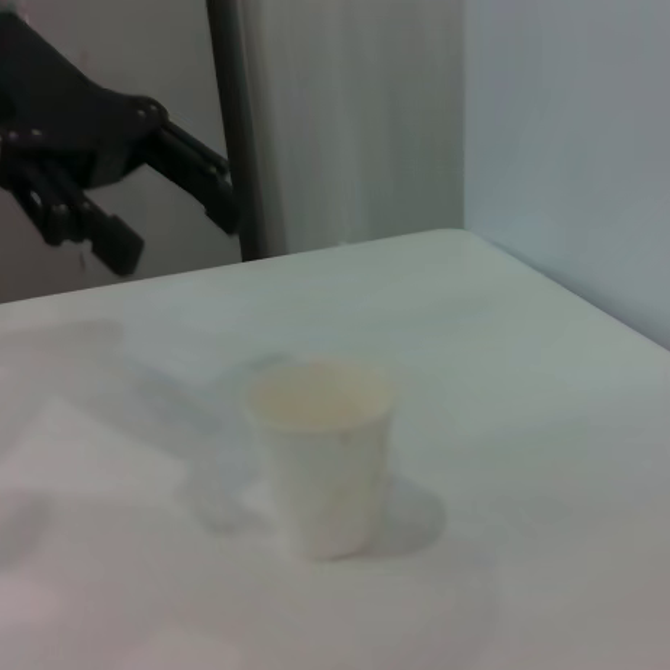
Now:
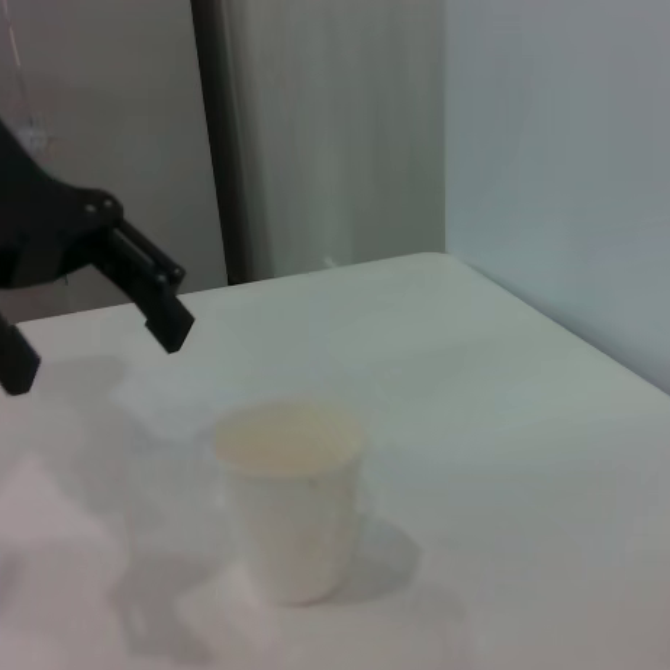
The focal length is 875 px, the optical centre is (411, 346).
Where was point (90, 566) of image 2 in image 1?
[125, 523]
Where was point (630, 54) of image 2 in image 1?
[651, 22]
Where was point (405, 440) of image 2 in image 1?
[428, 405]
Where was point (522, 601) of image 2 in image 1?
[549, 556]
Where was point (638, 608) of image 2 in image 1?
[664, 562]
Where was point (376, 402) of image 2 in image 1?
[398, 370]
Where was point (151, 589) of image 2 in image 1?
[185, 545]
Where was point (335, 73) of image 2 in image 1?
[347, 53]
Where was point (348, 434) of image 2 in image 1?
[379, 392]
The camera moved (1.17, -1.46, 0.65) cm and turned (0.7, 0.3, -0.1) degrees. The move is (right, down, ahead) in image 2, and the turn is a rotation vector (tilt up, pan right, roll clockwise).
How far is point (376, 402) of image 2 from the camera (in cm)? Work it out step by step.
In image 1: (398, 370)
Lens distortion: small
Corrected for the turn = (398, 370) rotated by (-0.7, -0.3, 0.1) degrees = (393, 381)
Disparity in y = 381 - 402 = -21 px
Pixels from centre = 381 - 346 = 35 px
Depth = (focal length * move down - pixels from centre * move ahead) / disparity = (875 * (-1.46) - 35 * 0.65) / (-21) = (-1277.5 - 22.75) / (-21) = -1300.25 / (-21) = 61.9 cm
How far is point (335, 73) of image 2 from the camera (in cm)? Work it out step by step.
In image 1: (347, 53)
Lens distortion: small
Corrected for the turn = (347, 53) rotated by (-0.7, -0.3, 0.1) degrees = (343, 65)
Disparity in x = 343 - 335 = 8 px, too small to triangulate
Depth ~ 139.6 cm
